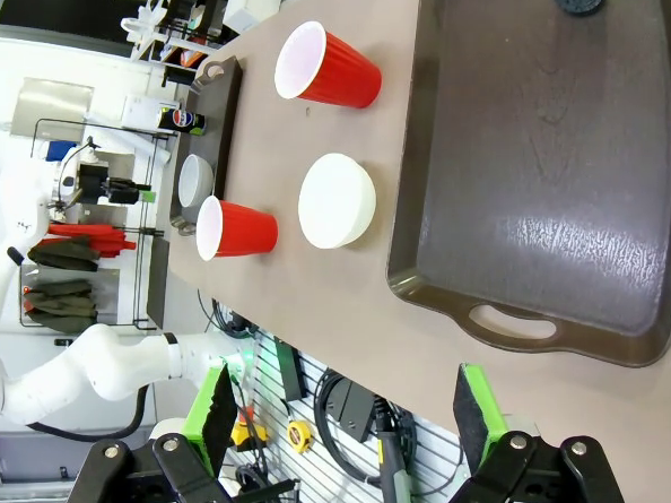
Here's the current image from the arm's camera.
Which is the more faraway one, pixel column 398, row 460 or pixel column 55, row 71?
pixel column 55, row 71
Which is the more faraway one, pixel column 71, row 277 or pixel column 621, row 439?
pixel column 71, row 277
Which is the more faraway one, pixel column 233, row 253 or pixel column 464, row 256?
pixel column 233, row 253
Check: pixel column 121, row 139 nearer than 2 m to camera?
nope
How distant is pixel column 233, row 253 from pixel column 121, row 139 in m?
3.702
